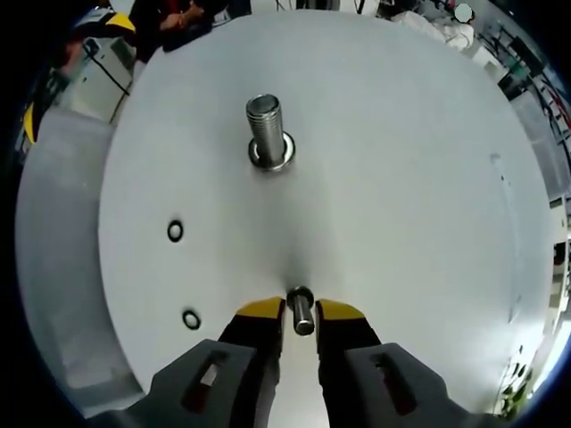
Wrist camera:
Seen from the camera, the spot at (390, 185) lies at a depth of 5.7 inches.
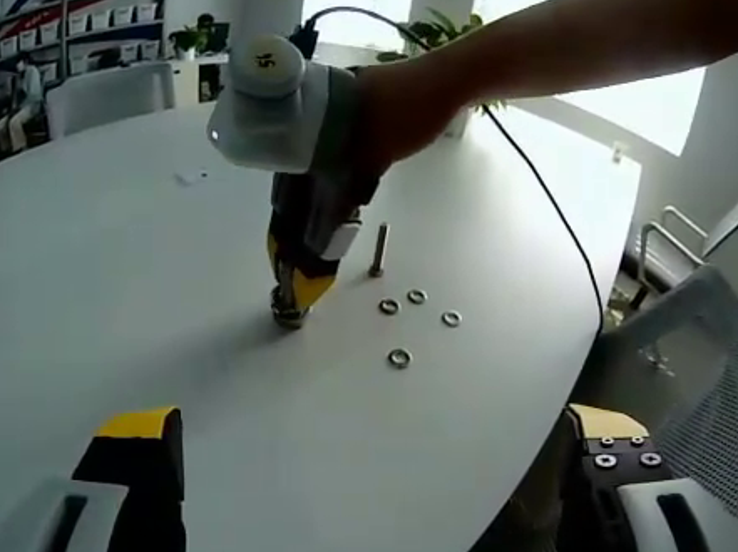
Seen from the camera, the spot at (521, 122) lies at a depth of 54.9 inches.
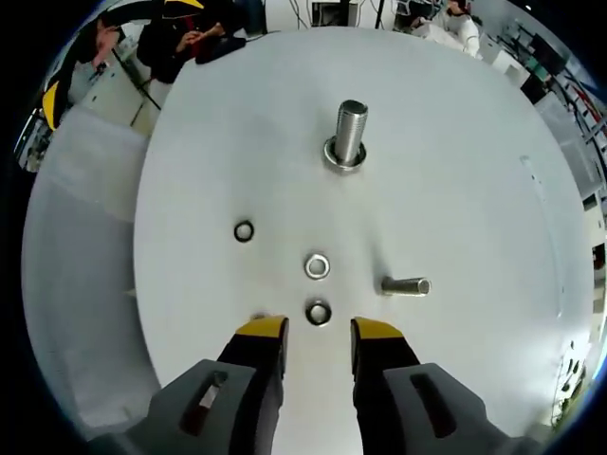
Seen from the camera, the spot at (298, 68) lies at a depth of 8.6 inches.
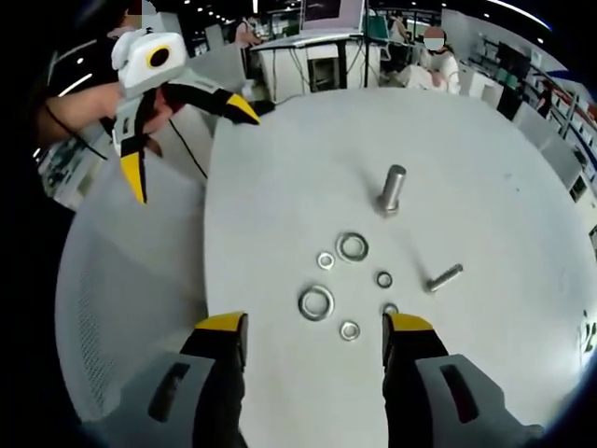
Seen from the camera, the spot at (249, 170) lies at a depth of 11.8 inches.
